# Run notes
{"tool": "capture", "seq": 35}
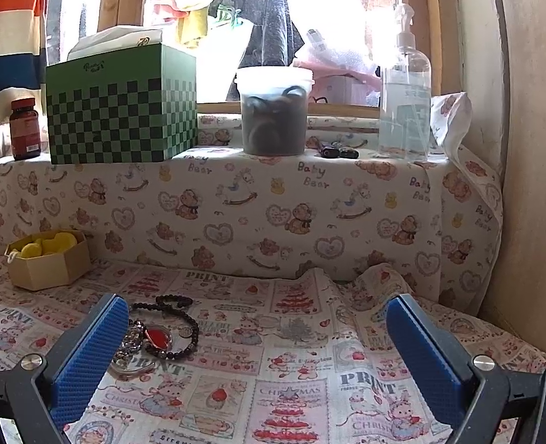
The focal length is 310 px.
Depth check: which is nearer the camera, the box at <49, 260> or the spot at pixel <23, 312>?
The spot at pixel <23, 312>
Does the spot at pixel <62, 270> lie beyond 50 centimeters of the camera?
No
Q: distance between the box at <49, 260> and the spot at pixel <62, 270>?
Approximately 2.1 centimeters
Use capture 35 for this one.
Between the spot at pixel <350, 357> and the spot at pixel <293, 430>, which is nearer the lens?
The spot at pixel <293, 430>
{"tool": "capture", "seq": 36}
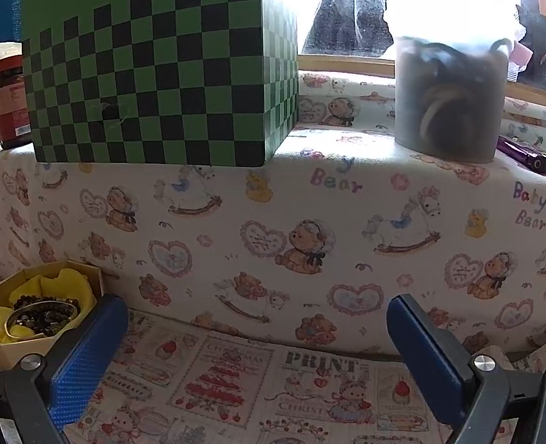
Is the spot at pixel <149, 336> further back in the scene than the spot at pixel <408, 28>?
Yes
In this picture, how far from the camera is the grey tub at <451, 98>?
Approximately 15.2 centimeters
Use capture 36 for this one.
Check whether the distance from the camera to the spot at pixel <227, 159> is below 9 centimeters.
No
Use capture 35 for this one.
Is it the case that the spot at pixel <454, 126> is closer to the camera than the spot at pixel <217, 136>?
Yes
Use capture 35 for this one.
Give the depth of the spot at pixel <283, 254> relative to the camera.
Approximately 37.3 centimeters
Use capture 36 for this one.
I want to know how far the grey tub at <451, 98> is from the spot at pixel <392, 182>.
Approximately 6.6 centimeters
